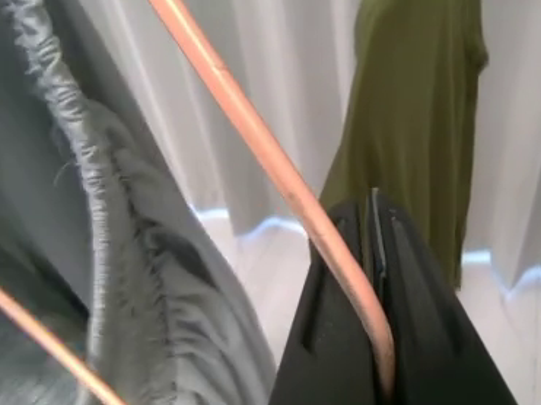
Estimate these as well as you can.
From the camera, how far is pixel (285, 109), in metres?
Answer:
1.27
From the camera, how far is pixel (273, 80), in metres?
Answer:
1.23
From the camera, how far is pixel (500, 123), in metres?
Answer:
1.00
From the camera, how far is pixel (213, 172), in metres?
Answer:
1.46
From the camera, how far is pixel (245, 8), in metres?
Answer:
1.12
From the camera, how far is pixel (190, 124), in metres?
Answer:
1.44
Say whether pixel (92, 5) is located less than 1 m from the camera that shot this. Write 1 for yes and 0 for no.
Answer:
0
